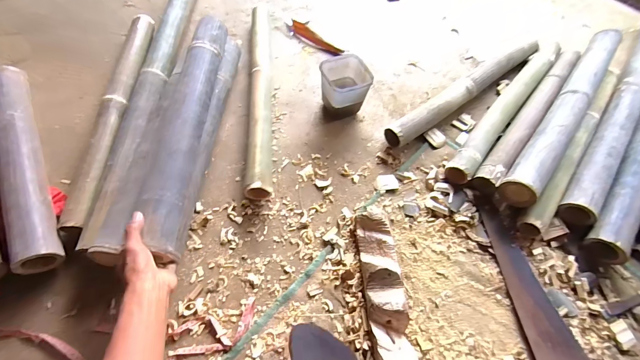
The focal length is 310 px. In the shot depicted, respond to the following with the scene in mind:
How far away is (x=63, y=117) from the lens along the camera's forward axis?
0.764m

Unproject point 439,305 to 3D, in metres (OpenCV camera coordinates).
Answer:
(0.238, 0.249, 0.620)

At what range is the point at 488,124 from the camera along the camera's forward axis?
2.588 ft

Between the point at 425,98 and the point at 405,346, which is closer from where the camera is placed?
the point at 405,346

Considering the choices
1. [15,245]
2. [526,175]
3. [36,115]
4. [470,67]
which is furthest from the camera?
[470,67]

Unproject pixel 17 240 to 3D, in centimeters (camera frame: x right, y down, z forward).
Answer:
(-53.3, 10.6, 54.9)

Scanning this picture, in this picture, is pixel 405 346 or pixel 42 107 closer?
pixel 405 346

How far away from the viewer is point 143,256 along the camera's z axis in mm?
474

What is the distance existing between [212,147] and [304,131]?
230 mm

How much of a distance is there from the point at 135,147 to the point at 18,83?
1.115 ft

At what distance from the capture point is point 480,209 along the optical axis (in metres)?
0.714

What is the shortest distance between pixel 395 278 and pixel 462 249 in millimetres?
186

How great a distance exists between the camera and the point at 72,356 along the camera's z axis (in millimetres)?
541

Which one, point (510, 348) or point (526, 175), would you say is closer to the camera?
point (510, 348)

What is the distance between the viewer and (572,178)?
718 mm

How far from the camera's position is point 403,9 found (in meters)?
1.077

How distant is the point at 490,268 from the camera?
2.145 ft

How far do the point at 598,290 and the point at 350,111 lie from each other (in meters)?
0.667

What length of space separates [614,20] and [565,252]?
1116 millimetres

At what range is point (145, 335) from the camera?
39.5cm

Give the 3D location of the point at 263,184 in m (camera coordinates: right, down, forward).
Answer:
(-0.120, 0.009, 0.666)

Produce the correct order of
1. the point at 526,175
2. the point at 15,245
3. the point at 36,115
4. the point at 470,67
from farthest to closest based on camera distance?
1. the point at 470,67
2. the point at 36,115
3. the point at 526,175
4. the point at 15,245

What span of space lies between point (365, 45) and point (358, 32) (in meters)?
0.066
